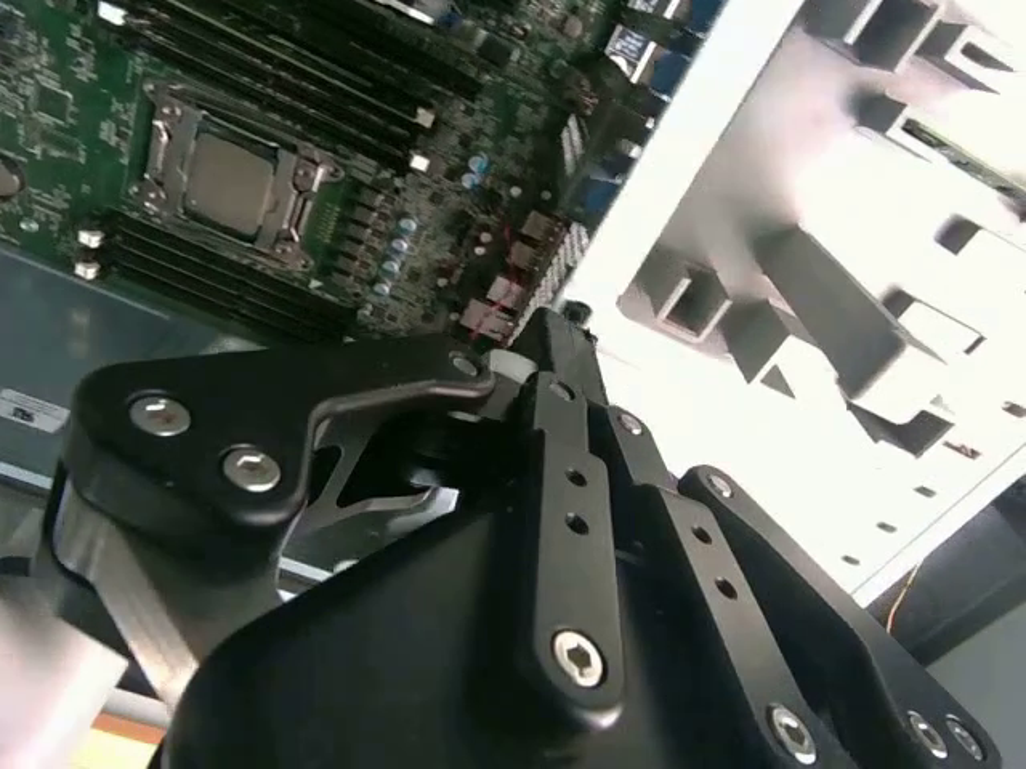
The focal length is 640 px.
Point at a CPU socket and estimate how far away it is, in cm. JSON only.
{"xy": [233, 183], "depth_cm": 32.6}
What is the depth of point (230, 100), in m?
0.310
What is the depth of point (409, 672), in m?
0.063
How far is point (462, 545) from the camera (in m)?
0.083
